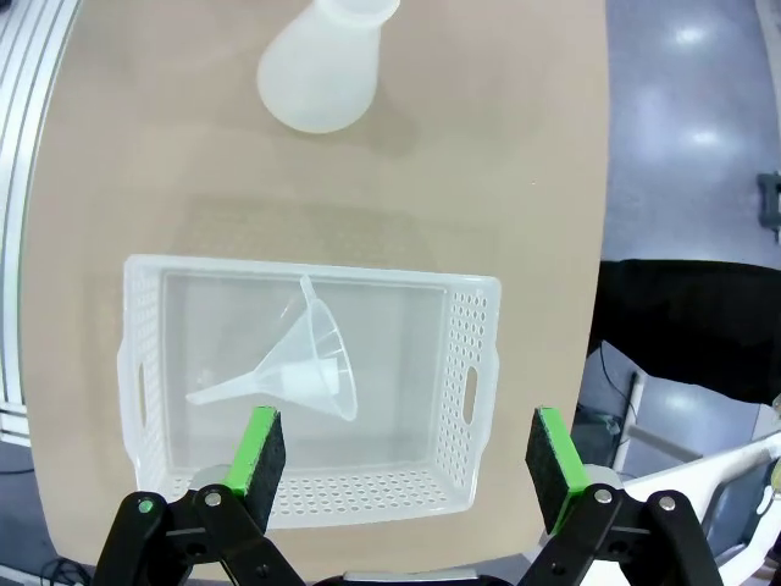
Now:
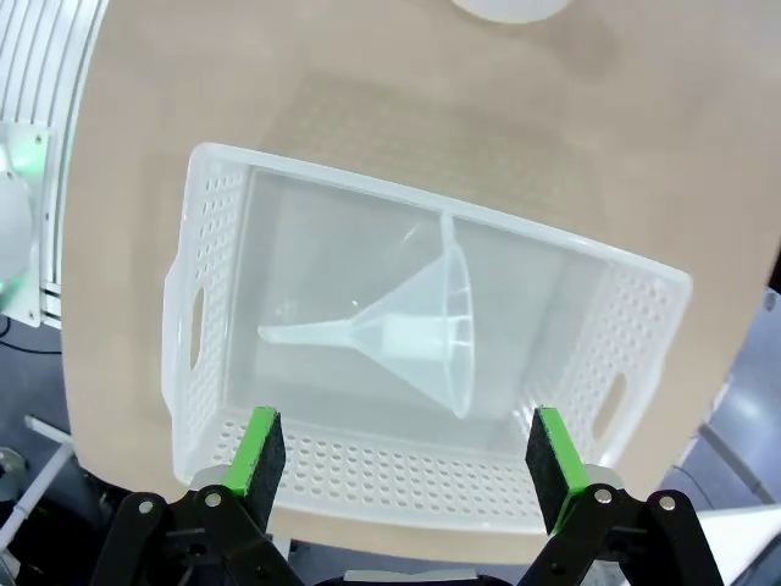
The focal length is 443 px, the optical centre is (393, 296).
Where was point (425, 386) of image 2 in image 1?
[324, 417]
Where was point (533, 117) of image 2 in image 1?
[359, 197]
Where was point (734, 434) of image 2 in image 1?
[664, 426]
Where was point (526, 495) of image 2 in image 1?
[431, 487]
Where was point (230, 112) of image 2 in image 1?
[141, 233]
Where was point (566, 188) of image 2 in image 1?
[395, 243]
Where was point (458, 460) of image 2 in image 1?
[368, 475]
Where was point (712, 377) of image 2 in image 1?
[571, 361]
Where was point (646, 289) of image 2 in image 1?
[472, 300]
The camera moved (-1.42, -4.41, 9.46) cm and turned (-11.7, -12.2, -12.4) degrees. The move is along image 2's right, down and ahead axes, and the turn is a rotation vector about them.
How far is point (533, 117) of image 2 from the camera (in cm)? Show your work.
Match in image 1: (359, 197)
Lens distortion: too large to triangulate
Depth by eye ≈ 26.3 cm
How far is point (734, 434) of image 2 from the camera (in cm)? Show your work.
Match in image 1: (664, 426)
Lens distortion: too large to triangulate
Depth by eye ≈ 161.6 cm
